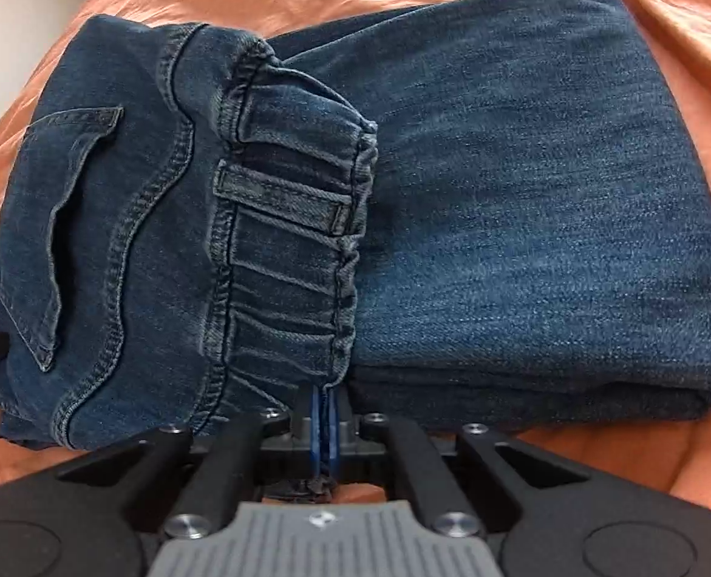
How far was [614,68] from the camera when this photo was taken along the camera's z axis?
168mm

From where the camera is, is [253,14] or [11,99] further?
[11,99]

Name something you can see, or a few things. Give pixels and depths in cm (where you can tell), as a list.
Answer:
- elastic waistband (286, 241)
- jeans (512, 217): 16.8 cm

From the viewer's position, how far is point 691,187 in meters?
0.14

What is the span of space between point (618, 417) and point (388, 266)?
104 millimetres

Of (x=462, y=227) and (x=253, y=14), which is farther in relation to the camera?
(x=253, y=14)

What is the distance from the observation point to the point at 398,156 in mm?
200

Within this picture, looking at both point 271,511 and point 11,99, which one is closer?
point 271,511

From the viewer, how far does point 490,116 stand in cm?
19.1

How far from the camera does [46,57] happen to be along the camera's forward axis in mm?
576

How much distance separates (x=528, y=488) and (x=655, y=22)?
25.1 centimetres

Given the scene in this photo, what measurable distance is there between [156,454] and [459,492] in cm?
5.3

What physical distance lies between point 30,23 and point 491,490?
5.194ft

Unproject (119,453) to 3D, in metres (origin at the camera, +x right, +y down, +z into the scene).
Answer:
(-0.043, 0.031, 0.072)

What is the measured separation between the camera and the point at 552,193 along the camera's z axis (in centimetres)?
16.6

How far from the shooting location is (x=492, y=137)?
0.616ft

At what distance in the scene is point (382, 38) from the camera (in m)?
0.23

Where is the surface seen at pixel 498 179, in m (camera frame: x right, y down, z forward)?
(0.060, -0.045, 0.179)
